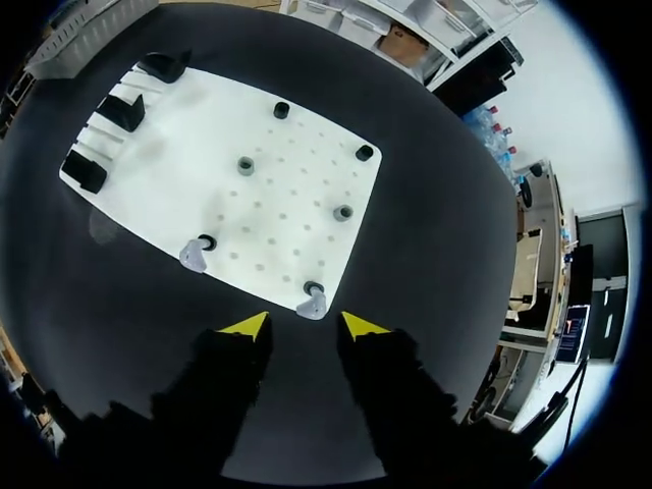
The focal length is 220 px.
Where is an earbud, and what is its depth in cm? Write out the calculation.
Pixel: (311, 304)
Opposite edges: (305, 318), (324, 293)
Size in pixels = √((324 − 305)² + (318 − 293)²) = 31 px
Physical size ≈ 1.9 cm
Depth = focal length × physical size ÷ size in pixels = 220 × 1.9 ÷ 31 = 13.5 cm
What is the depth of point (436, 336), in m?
0.197
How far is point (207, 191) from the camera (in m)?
0.140
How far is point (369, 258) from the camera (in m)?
0.177
